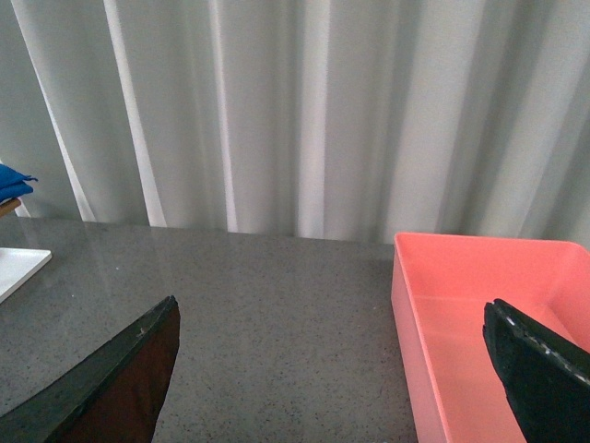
Input: What depth would a depth sensor at the camera report for the surface at 307,320?
[a] 808 mm
[b] 315 mm
[c] 505 mm
[d] 197 mm
Output: c
Input: What's the camera's distance to the surface at 584,310?
[a] 458 mm
[b] 217 mm
Output: a
Input: What's the camera's distance to the surface at 446,135?
[a] 393 mm
[b] 574 mm
[c] 838 mm
[d] 1224 mm
Output: b
